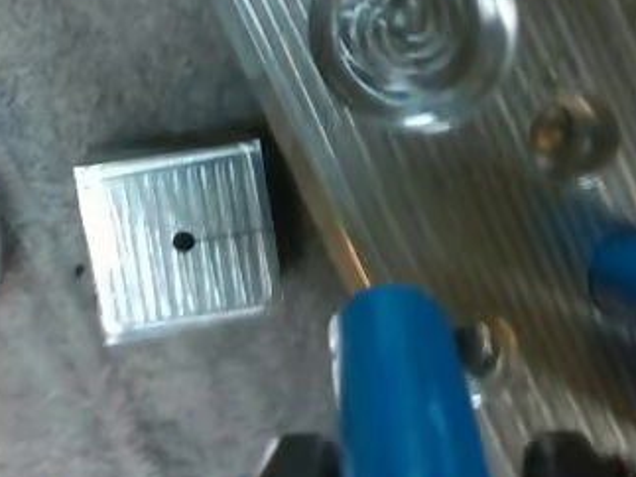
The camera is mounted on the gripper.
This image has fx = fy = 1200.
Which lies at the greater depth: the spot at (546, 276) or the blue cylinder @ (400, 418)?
the spot at (546, 276)
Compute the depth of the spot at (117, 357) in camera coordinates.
292 millimeters
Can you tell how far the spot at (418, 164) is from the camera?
233 millimeters
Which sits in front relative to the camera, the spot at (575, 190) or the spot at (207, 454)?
the spot at (575, 190)
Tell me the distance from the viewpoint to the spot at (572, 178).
236 millimeters
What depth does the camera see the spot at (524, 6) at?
229 millimeters
